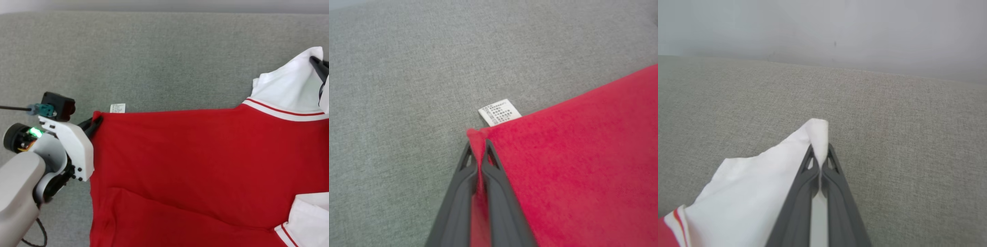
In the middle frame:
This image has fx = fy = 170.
Query: How long is the white care label near x=499, y=111 from one end to the other in centimeters? Answer in JSON.
Result: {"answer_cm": 2.7}
Query: From the camera, how far is the white care label near x=499, y=111 in centimeters? Answer in JSON.
Result: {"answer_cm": 13.0}
